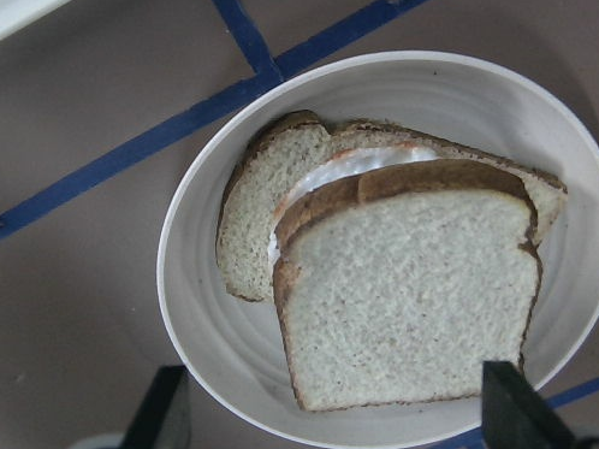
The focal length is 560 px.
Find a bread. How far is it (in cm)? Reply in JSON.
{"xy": [407, 276], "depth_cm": 21.6}
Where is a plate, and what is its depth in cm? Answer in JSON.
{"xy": [469, 101], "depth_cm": 22.5}
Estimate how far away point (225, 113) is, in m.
0.237
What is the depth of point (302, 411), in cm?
25.4
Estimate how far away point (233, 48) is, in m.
0.226
